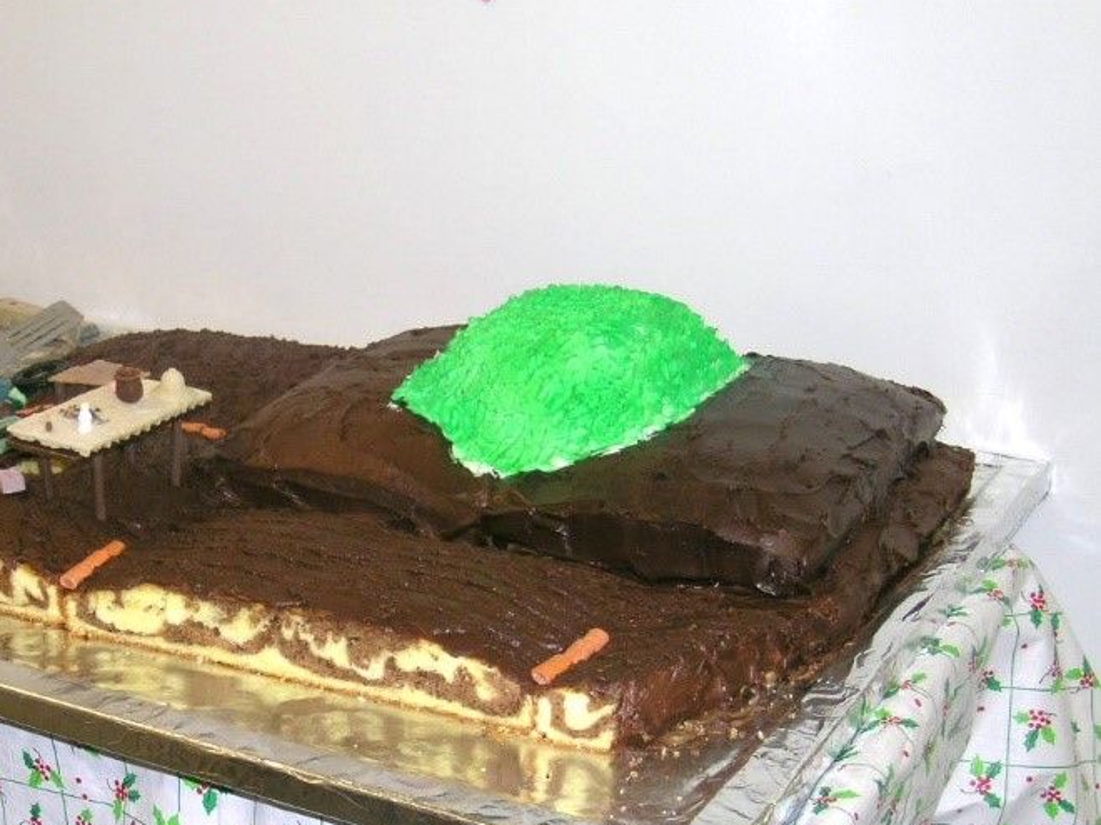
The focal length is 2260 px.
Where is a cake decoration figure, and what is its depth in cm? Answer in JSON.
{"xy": [568, 375], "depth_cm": 163.1}
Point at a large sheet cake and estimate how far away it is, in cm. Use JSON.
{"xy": [452, 545], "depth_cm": 159.1}
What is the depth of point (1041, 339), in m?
1.816
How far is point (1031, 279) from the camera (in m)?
1.802
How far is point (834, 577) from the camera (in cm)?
155.5
